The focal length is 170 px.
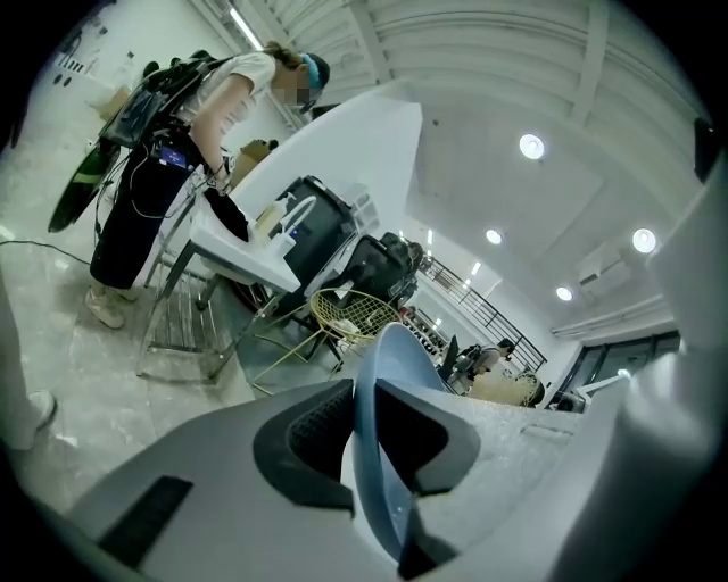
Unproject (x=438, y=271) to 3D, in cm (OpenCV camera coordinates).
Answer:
(292.7, -86.7, 631.5)

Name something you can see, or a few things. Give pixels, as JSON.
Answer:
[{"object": "yellow wire chair", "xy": [347, 310]}]

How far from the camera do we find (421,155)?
5.062m

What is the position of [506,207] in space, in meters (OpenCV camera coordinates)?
(4.452, -2.671, 4.077)

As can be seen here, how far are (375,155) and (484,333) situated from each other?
5.736 metres

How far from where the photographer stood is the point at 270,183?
1.095m

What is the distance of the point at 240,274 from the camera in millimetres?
572

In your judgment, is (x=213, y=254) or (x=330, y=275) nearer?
(x=213, y=254)

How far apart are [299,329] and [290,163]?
143.3 centimetres

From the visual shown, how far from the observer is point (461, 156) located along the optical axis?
13.209 ft

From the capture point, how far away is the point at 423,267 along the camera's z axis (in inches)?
256.60

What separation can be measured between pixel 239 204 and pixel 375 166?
2183mm

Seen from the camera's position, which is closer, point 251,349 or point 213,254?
point 213,254

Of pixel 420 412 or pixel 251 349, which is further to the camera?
pixel 251 349

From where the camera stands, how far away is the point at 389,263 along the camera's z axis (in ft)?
4.033

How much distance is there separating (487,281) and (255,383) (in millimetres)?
7188

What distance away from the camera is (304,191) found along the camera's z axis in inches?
46.94

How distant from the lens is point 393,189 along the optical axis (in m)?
3.048
